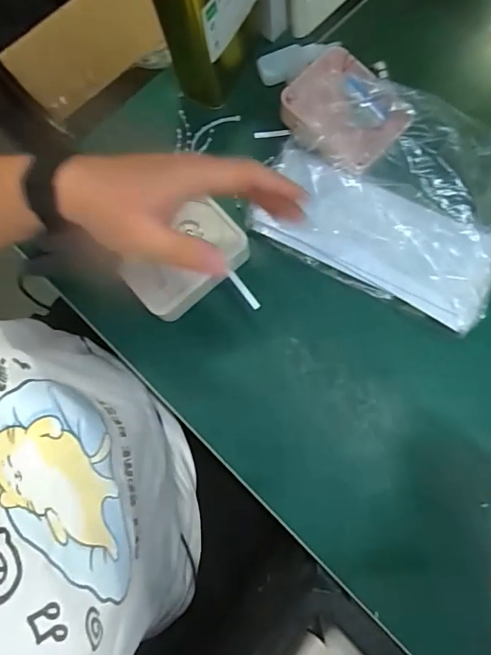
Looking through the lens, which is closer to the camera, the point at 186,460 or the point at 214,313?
the point at 214,313

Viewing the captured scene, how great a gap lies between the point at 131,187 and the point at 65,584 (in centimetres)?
26.3

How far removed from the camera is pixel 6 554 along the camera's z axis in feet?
0.90

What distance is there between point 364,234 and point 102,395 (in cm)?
31.5

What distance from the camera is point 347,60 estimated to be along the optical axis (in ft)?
1.50

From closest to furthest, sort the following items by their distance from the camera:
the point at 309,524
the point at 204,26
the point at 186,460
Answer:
the point at 204,26 < the point at 309,524 < the point at 186,460

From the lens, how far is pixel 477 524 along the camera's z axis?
433mm

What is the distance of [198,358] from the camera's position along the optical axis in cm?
49.6

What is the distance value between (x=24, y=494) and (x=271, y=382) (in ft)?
0.82

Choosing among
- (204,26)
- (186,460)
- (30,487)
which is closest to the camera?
(30,487)

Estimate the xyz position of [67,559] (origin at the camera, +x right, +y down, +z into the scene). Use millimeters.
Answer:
(-114, 149, 317)

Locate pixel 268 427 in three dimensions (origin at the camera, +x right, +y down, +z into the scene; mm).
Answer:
(29, 104, 495)

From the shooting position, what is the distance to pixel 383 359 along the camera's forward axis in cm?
46.2

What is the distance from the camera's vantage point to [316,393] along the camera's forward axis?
480 mm

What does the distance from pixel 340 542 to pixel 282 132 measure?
46.2 centimetres

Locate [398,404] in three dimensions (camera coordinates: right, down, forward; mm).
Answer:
(165, 78, 467)

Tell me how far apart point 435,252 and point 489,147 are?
15.5 cm

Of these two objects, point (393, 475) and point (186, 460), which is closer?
point (393, 475)

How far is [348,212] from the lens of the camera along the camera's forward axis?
46.3 cm

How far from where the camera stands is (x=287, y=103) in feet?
1.54

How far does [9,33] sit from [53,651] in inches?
49.68

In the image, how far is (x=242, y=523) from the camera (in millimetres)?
497
